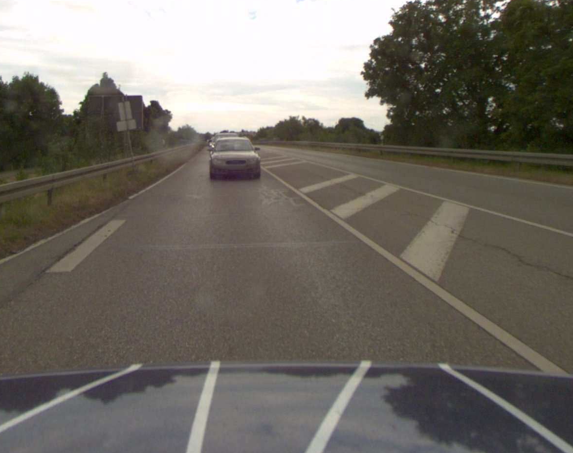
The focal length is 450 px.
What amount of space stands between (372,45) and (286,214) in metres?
22.0

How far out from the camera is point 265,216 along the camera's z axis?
29.7 ft

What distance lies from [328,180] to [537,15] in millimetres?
12033

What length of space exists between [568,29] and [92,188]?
66.9 ft

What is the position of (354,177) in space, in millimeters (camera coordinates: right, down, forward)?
(2255, -1760, 16210)

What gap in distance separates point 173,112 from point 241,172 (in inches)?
2235

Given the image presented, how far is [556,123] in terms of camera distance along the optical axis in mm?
18611

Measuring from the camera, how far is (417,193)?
39.9 ft

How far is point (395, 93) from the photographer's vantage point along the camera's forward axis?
30052 mm

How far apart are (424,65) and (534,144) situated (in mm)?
9900

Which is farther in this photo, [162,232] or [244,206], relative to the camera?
[244,206]

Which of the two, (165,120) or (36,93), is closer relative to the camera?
(36,93)

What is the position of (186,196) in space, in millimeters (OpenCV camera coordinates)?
(-2794, -787, 11884)

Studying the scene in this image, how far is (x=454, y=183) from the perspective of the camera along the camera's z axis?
14.4 m

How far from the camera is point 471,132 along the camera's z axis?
74.3ft

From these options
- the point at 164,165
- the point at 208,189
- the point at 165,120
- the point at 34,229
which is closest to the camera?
the point at 34,229

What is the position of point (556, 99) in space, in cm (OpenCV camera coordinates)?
(1053, -519, 1903)

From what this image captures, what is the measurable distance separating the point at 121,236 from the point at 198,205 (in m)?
3.11

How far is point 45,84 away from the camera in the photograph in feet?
133

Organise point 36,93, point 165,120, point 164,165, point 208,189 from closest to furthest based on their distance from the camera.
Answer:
1. point 208,189
2. point 164,165
3. point 36,93
4. point 165,120

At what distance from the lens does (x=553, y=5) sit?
19954 millimetres

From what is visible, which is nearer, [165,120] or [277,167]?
[277,167]

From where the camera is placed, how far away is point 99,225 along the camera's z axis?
8.12m
